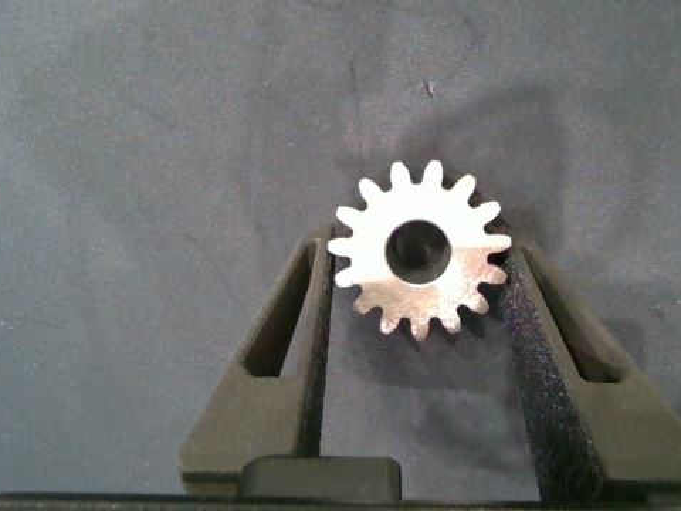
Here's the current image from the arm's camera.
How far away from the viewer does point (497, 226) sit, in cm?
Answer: 12.3cm.
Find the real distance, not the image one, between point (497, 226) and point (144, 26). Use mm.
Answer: 112mm.
